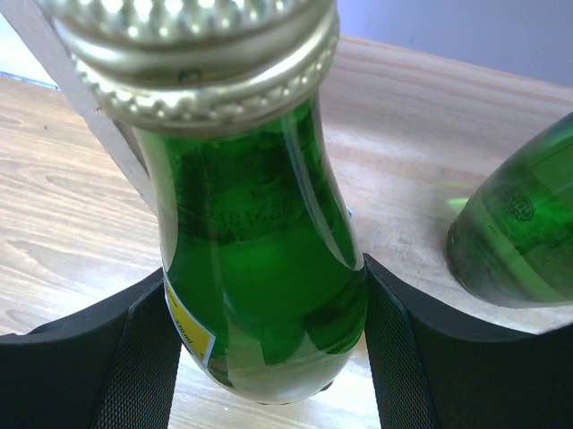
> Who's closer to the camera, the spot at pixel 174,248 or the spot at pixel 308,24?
the spot at pixel 308,24
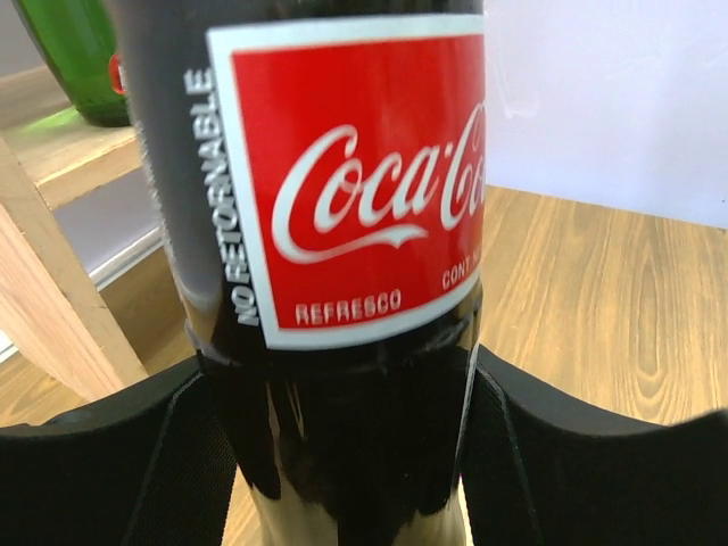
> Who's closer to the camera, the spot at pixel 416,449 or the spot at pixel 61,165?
the spot at pixel 416,449
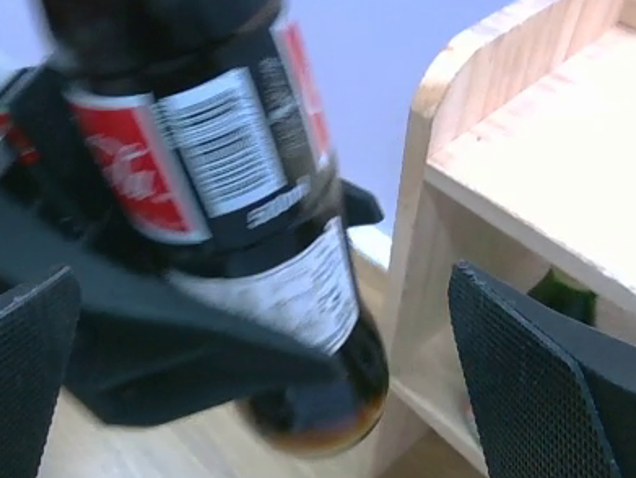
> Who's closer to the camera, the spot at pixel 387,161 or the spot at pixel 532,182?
the spot at pixel 532,182
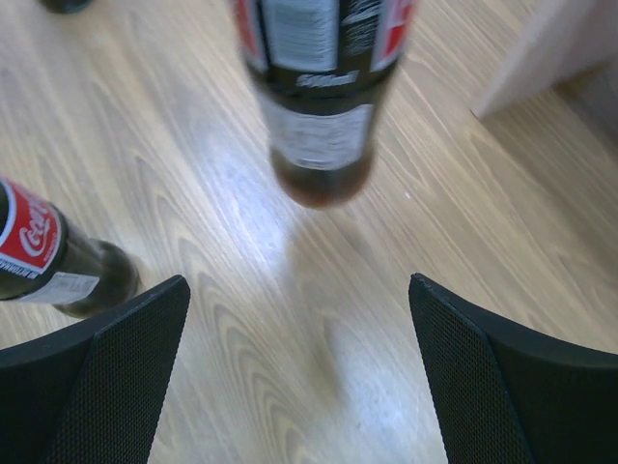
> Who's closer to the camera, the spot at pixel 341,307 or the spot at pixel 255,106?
the spot at pixel 341,307
